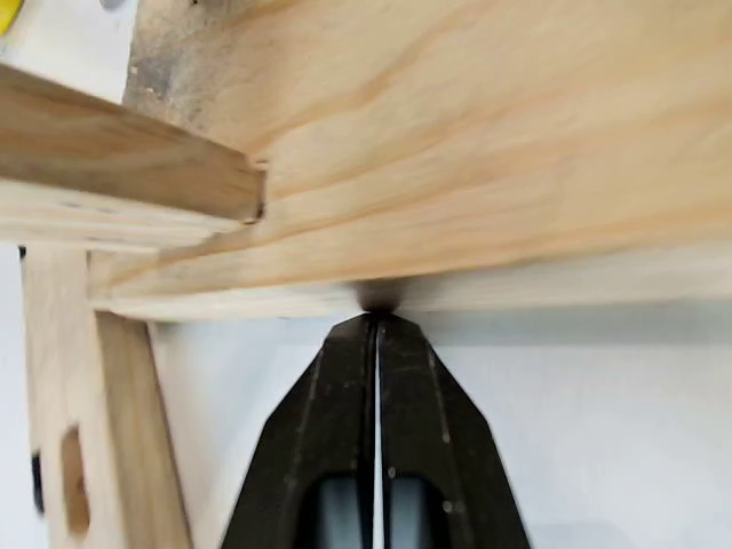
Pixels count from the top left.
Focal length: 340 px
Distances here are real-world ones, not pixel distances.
The Euclidean distance from pixel [388, 141] to pixel [119, 366] measures 13.6 cm.
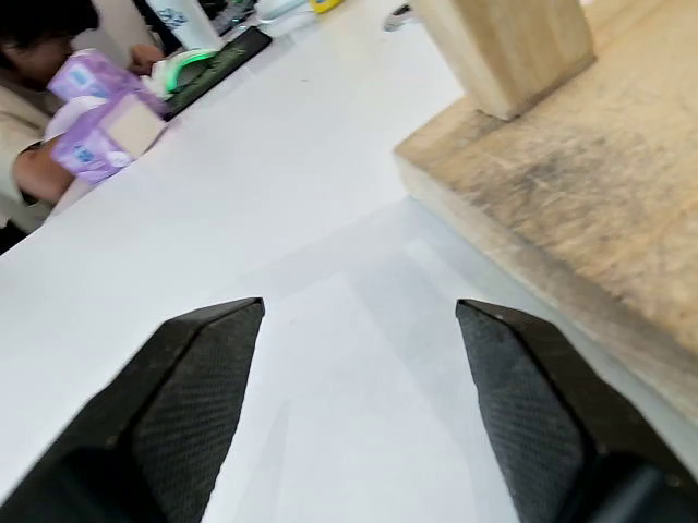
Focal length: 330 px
The Euclidean distance from pixel [585, 281] to pixel [555, 197] measures 3.0 cm.
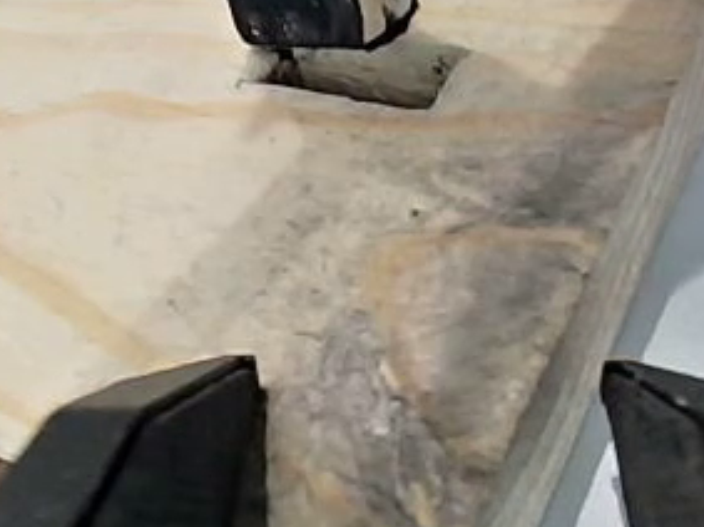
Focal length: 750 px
The Euclidean distance from pixel [31, 180] to pixel [210, 118] measures 3.3 cm.
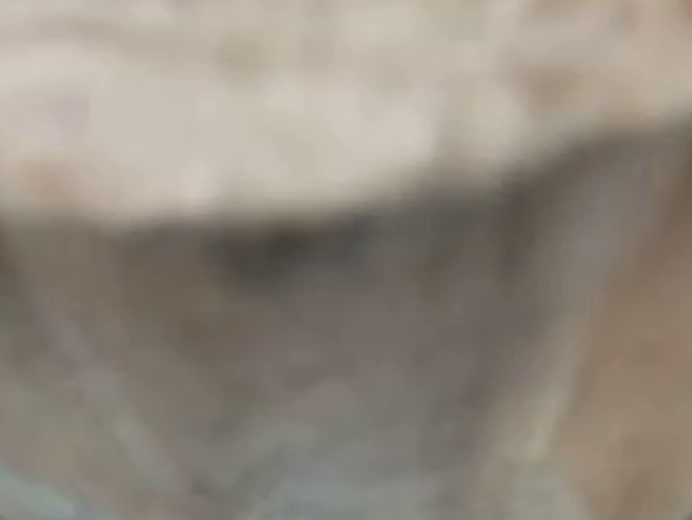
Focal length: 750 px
The Euclidean distance from pixel [150, 436] to pixel [364, 444] measures 1.4 cm.
